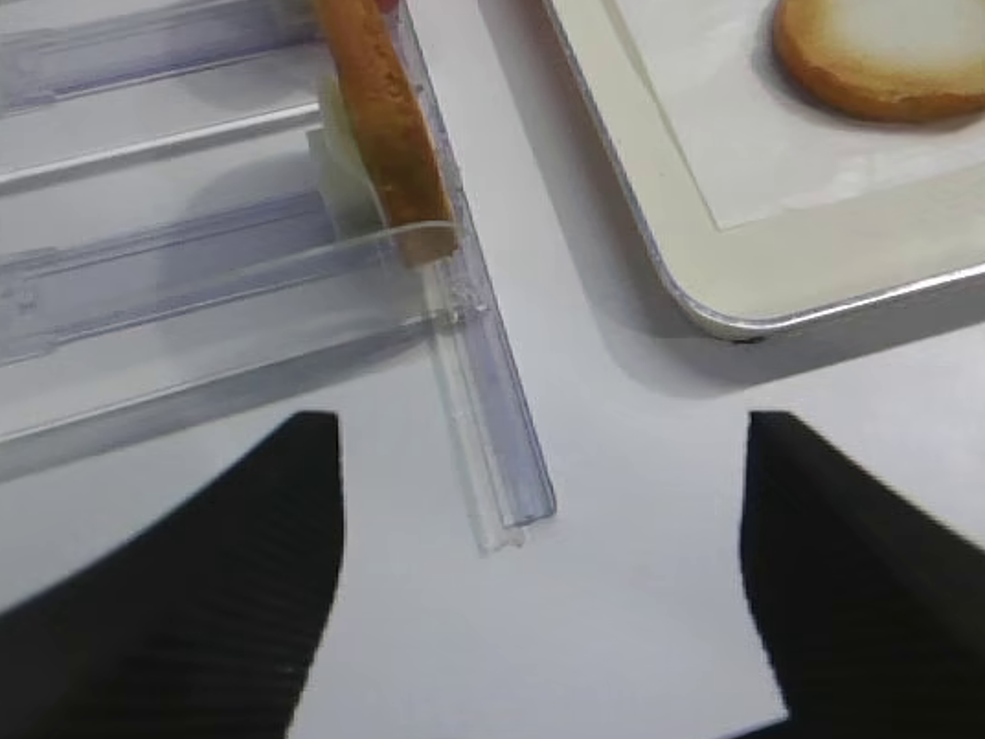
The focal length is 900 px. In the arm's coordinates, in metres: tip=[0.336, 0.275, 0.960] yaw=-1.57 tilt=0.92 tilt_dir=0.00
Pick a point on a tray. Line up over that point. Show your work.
Tray: pixel (781, 272)
Where the gripper would land: (543, 655)
Offset right in the image ~ 0.085 m
Offset up in the image ~ 0.122 m
Image right, in the arm's axes = (cos(yaw), sin(yaw)) = (cos(-1.57), sin(-1.57)) = (0.001, -1.000)
Image up, in the arm's axes = (-sin(yaw), cos(yaw)) = (1.000, 0.001)
Move = offset right * image right + offset up * image up = 0.085 * (0.001, -1.000) + 0.122 * (1.000, 0.001) = (0.122, -0.085) m
New position = tip + move = (0.336, 0.275) + (0.122, -0.085) = (0.458, 0.190) m
Distance to move = sqrt(0.122**2 + (-0.085)**2) = 0.149 m
Lined up already (within 0.02 m)? 0.149 >= 0.02, so no
